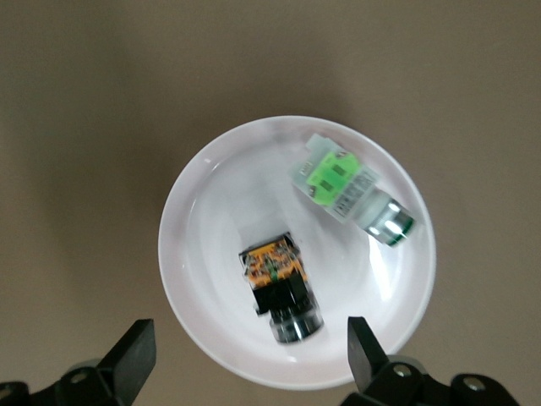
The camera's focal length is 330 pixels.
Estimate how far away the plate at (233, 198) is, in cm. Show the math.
True span ≈ 18.3 cm
Opposite edges: (182, 325), (409, 178)
Span in the image = √((409 - 182)² + (325 - 178)²) = 270 px
Distance from the camera = focal length × true span / span in the image = 330 × 18.3 / 270 = 22.4 cm
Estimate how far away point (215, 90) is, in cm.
23.4
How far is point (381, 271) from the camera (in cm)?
22.2
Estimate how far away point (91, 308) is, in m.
0.266
